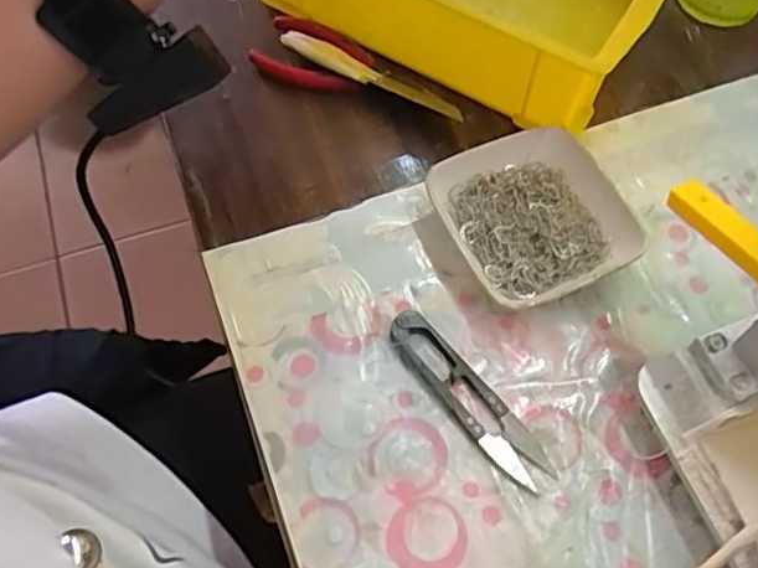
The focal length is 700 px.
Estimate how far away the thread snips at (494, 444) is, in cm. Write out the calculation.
Opposite edges: (391, 323), (539, 492)
Real size ≈ 10.7 cm
Size in pixels = √((539 − 391)² + (492 − 323)²) = 225 px
Distance = focal length × real size ÷ size in pixels = 700 × 10.7 ÷ 225 = 33.3 cm
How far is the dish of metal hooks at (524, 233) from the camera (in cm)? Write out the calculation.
Opposite edges: (497, 139), (576, 291)
Real size ≈ 9.4 cm
Size in pixels = √((576 − 497)² + (291 − 139)²) = 171 px
Distance = focal length × real size ÷ size in pixels = 700 × 9.4 ÷ 171 = 38.5 cm
